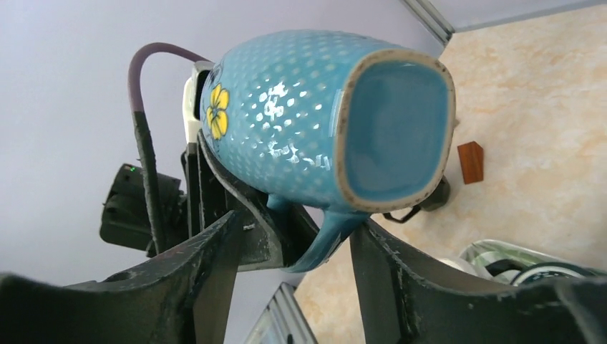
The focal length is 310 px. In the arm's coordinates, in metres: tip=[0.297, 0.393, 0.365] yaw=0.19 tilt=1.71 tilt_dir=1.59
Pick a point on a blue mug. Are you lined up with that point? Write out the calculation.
Blue mug: at (327, 103)
Where the gripper would land, going straight down: (295, 216)
Error right in the image ≈ 0.060 m
Error up in the image ≈ -0.025 m, ignoring height (the point only appears above the landing spot because of the viewpoint)
Image right, in the arm's axes = (cos(yaw), sin(yaw)) = (cos(0.19), sin(0.19)) = (0.982, 0.189)
Image up, in the arm's axes = (-sin(yaw), cos(yaw)) = (-0.189, 0.982)
Move = error right × image right + error up × image up = 0.060 × (0.982, 0.189) + (-0.025) × (-0.189, 0.982) = (0.064, -0.013) m
Goal = tip + move = (0.297, 0.393) + (0.064, -0.013) = (0.361, 0.380) m
Distance to move = √(0.064² + (-0.013)²) = 0.065 m
Lined up (within 0.02 m)? 0.065 ≥ 0.02, so no
